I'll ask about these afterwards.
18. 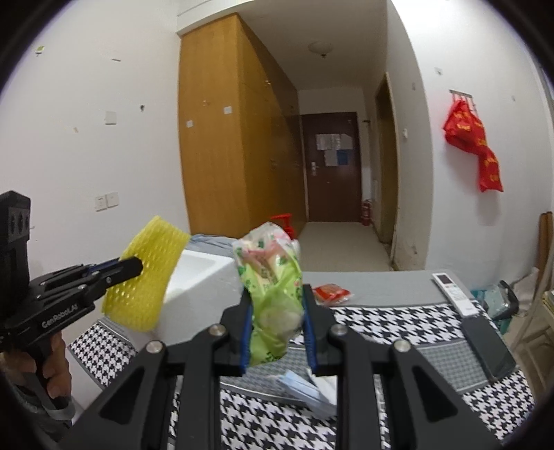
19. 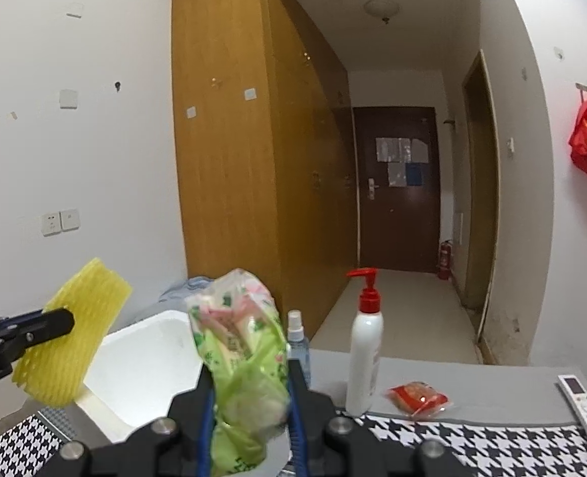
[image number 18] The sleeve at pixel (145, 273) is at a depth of 174 mm.
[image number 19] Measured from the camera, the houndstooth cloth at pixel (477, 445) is 277 mm away.
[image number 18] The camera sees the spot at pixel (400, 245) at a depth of 1805 mm.
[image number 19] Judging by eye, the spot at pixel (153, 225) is 1474 mm from the camera.
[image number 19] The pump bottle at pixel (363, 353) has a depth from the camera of 351 mm.
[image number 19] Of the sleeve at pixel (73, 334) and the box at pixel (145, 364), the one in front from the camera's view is the sleeve.
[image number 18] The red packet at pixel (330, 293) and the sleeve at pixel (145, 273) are 378 mm apart.
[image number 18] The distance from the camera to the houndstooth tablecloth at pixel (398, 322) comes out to 347 mm.
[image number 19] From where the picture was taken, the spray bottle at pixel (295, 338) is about 421 mm away.
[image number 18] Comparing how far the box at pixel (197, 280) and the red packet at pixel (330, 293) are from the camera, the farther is the red packet.
